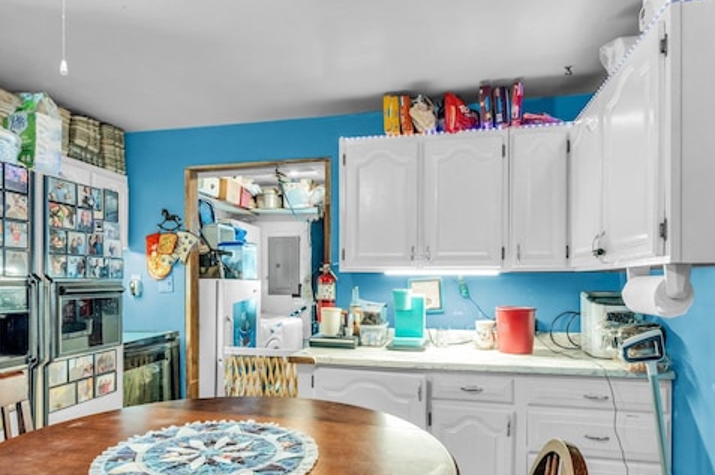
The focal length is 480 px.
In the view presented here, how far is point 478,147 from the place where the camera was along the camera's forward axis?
2.84m

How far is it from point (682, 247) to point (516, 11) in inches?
50.1

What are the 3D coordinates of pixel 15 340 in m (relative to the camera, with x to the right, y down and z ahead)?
(-1.62, 0.49, 2.15)

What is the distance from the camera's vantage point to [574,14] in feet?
7.36

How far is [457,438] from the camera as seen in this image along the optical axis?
8.02 ft

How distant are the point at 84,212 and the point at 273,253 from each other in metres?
3.53

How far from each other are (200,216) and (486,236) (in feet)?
7.90

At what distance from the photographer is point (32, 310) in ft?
7.25

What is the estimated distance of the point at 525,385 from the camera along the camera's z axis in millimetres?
2411

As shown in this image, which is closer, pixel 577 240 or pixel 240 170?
pixel 577 240

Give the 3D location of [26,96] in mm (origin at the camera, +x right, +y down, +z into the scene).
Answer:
(-1834, -777, 2597)

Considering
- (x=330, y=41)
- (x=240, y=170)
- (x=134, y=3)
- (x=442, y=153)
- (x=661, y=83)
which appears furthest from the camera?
(x=240, y=170)

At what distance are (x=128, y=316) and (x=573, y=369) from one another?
317cm

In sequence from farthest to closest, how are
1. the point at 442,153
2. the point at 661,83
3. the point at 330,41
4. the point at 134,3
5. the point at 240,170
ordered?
1. the point at 240,170
2. the point at 442,153
3. the point at 330,41
4. the point at 134,3
5. the point at 661,83

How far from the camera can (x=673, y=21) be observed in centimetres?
153

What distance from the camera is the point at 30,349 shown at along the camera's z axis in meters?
2.19

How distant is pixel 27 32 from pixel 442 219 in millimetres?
2291

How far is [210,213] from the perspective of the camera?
422 cm

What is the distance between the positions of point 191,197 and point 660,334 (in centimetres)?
312

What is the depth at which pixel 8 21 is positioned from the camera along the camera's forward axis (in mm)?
2106

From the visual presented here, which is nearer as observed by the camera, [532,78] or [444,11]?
[444,11]

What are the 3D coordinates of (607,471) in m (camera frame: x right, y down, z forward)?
(1.16, 1.10, 2.29)

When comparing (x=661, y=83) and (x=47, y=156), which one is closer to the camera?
(x=661, y=83)
